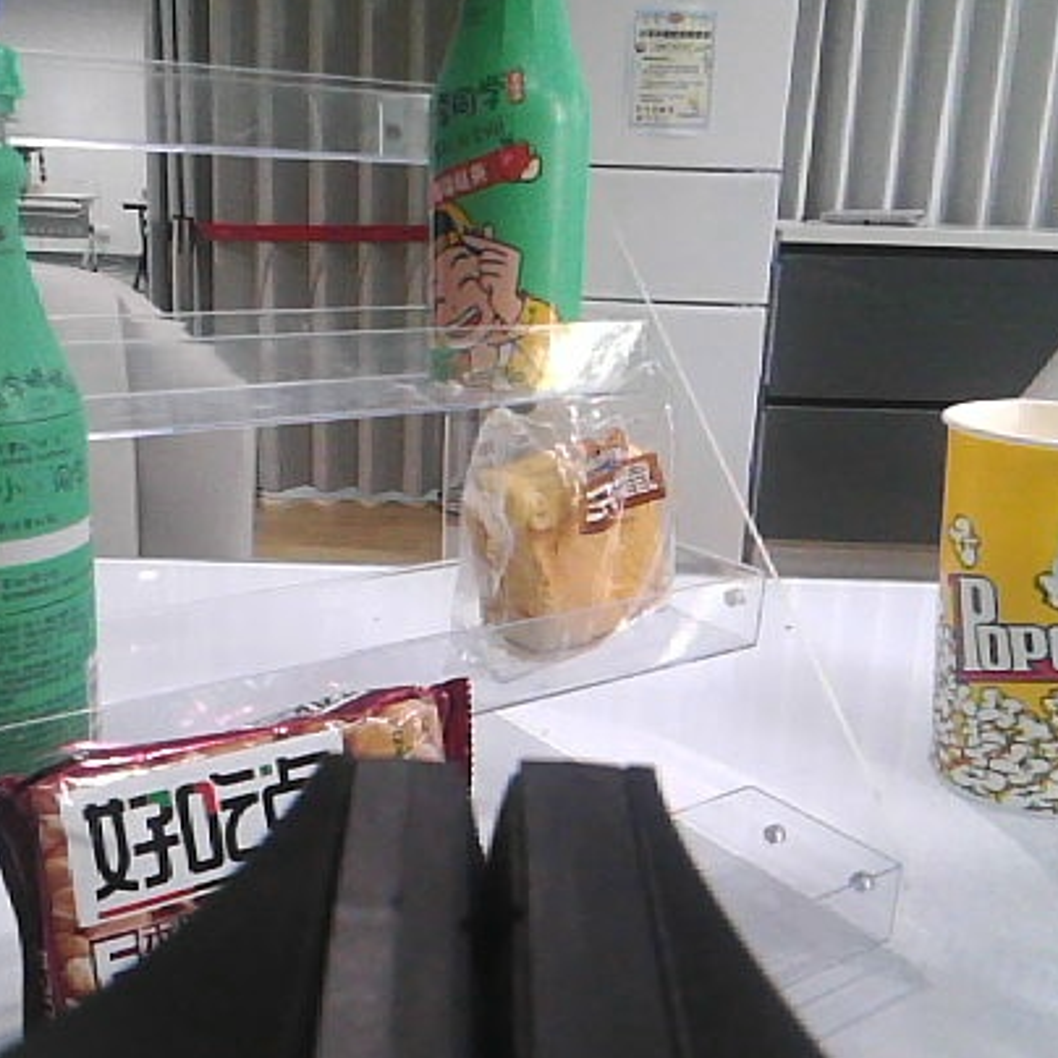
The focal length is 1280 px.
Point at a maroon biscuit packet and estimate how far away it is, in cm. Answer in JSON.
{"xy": [111, 839], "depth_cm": 32.8}
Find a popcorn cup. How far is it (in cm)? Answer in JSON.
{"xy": [1025, 658], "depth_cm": 57.9}
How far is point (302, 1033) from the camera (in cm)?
7.5
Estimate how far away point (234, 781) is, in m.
0.347
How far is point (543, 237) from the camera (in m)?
0.513
